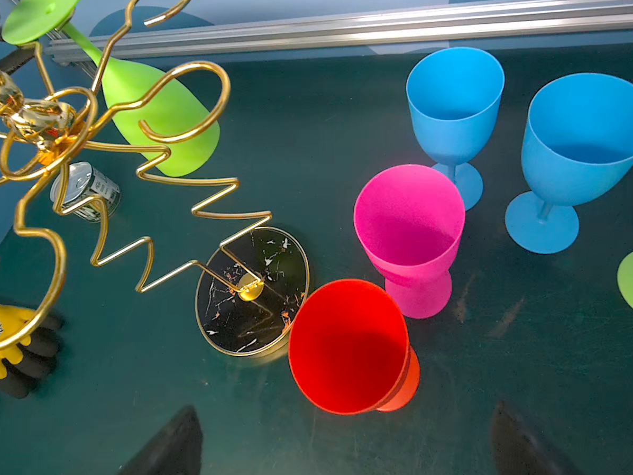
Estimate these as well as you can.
Tell me the distance from the viewpoint to the pink plastic cup near [411, 208]. Depth: 0.321 m.
Tell me the distance from the viewpoint to the red plastic cup near [343, 348]. Depth: 0.305 m.
Relative to the gripper, how far over to the left or right is the pink plastic cup near [411, 208]? 0.069 m to the right to line up with the pink plastic cup near [411, 208].
how much left or right till im lined up with the red plastic cup near [343, 348] It's 0.008 m to the right.
